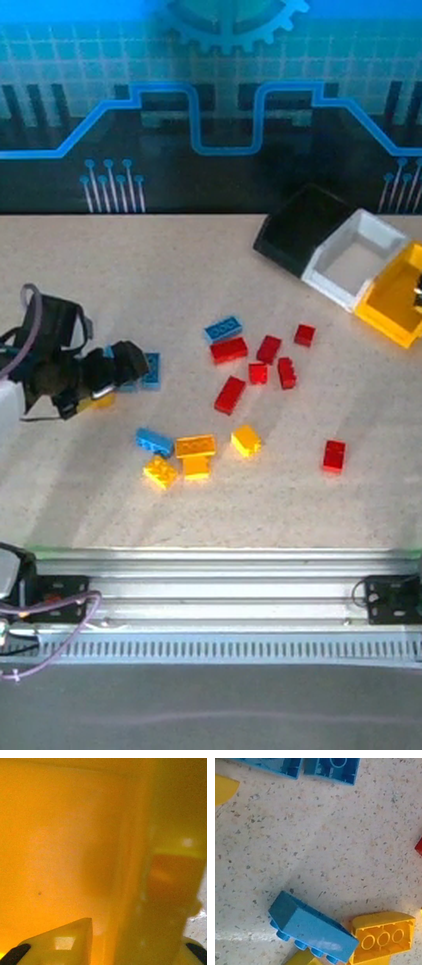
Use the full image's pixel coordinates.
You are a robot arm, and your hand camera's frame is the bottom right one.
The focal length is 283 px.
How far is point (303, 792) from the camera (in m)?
0.205
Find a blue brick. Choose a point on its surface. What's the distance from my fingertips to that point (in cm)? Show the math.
Where the fingertips would meet: pixel (345, 931), depth ≈ 9.3 cm
Blue brick: pixel (312, 928), depth ≈ 19.0 cm
Ahead = object depth - fingertip depth = 19.0 - 9.3 = 9.7 cm
Right of the fingertips ≈ -2.1 cm
Down from the fingertips ≈ 3.4 cm
Total distance = √(ahead² + right² + down²) = √(9.7² + (-2.1)² + 3.4²) = 10.5 cm
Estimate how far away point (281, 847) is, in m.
0.203
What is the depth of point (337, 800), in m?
0.220
